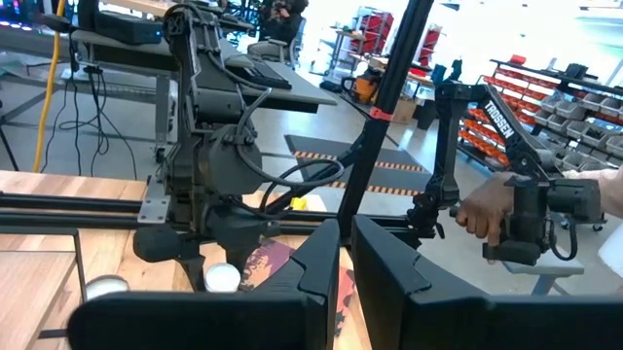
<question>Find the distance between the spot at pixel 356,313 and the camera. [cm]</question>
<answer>57.8 cm.</answer>
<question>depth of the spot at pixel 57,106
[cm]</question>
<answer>232.8 cm.</answer>
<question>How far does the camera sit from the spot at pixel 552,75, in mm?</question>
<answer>3619 mm.</answer>
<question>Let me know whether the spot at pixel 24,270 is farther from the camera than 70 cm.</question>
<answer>No.</answer>
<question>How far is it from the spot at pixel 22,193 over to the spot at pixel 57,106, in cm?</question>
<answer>226.6 cm.</answer>
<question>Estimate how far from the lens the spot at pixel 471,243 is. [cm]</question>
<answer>239.0 cm.</answer>
